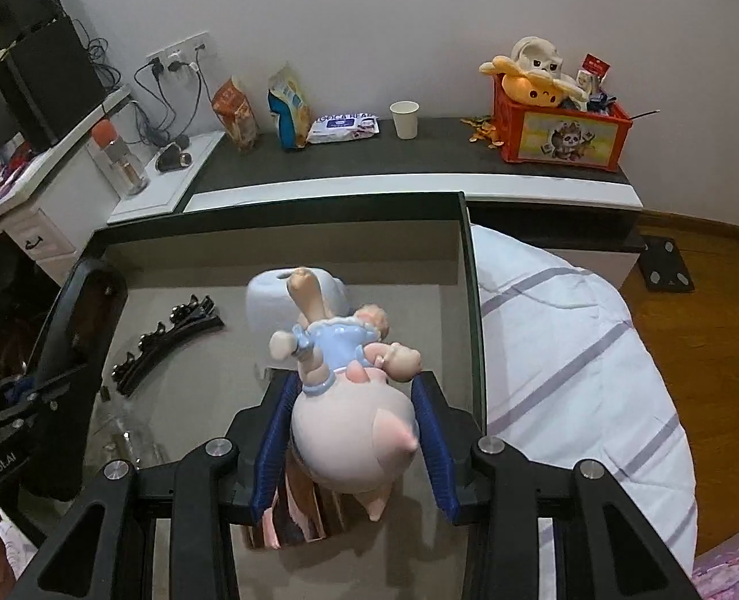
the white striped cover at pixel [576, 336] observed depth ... 17.8 cm
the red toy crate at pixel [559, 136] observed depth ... 66.9 cm
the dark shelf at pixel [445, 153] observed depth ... 80.2 cm
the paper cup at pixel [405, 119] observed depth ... 80.8 cm
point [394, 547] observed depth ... 13.5 cm
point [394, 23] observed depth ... 69.3 cm
